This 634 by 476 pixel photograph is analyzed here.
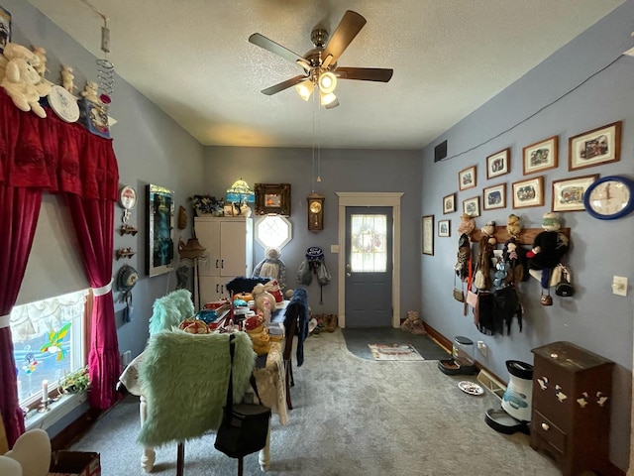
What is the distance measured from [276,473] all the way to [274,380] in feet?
2.05

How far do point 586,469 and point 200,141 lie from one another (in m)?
4.94

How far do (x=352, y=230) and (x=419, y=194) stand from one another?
1.23 meters

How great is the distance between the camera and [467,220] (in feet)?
9.64

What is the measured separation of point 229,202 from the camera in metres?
4.03

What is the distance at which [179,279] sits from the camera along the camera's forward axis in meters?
3.32

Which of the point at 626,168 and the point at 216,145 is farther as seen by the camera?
the point at 216,145

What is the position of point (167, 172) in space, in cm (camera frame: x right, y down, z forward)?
(-172, -76, 310)

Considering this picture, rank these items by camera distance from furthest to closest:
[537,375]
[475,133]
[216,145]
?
[216,145] > [475,133] > [537,375]

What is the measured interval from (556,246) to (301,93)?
6.84 feet

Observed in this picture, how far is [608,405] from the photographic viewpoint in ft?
5.21

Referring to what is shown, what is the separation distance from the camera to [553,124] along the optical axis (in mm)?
1998

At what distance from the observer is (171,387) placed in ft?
4.46

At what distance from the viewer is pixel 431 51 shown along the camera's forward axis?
1.94 m

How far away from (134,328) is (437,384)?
2956 mm

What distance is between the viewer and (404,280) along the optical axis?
4.29 m

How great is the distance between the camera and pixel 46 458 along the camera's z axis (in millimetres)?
1156

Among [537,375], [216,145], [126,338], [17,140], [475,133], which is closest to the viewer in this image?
[17,140]

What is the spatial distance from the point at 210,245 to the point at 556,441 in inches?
148

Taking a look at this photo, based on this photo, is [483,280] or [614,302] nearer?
[614,302]

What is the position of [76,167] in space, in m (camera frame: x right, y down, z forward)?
(-1.58, -0.46, 1.76)

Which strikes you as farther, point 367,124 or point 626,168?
point 367,124

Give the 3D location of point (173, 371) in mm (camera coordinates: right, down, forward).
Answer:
(-724, 674, 1358)
